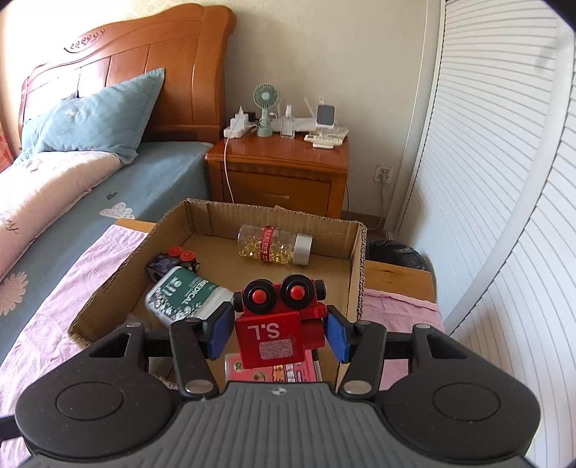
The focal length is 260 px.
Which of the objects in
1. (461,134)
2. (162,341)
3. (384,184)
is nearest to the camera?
(162,341)

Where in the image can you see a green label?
[187,295]

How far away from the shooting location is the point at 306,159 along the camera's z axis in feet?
2.699

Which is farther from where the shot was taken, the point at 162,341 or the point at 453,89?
the point at 453,89

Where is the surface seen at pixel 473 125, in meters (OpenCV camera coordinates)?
(0.546, -0.343, 0.546)

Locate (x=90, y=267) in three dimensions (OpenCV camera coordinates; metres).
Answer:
(-0.306, 0.032, 0.356)

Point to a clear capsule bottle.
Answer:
(274, 244)

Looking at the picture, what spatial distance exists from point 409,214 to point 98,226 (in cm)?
120.3

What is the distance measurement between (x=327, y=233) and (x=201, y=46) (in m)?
0.973

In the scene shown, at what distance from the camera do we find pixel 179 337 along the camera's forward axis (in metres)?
0.080

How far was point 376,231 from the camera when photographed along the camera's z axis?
4.418 ft

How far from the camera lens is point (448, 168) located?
2.404 ft

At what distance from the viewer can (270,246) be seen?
0.330 m

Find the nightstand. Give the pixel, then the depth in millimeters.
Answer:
[281,172], 845 millimeters

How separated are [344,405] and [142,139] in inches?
50.48

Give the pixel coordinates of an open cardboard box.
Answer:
(355, 274)

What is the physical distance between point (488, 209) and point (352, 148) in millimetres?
756

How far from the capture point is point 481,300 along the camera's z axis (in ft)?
1.416

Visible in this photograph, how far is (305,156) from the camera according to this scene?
84.1 cm

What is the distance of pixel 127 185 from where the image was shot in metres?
0.734

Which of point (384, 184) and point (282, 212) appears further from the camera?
point (384, 184)
